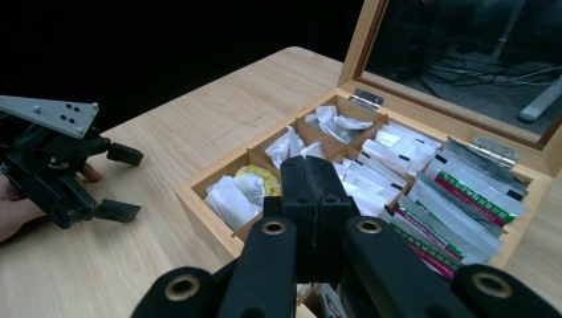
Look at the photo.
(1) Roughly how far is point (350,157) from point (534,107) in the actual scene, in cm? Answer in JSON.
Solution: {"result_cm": 16.2}
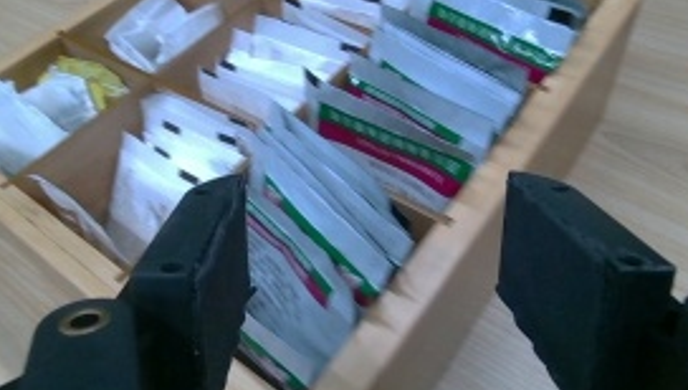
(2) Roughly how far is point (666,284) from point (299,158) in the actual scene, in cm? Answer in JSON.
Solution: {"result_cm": 11.5}
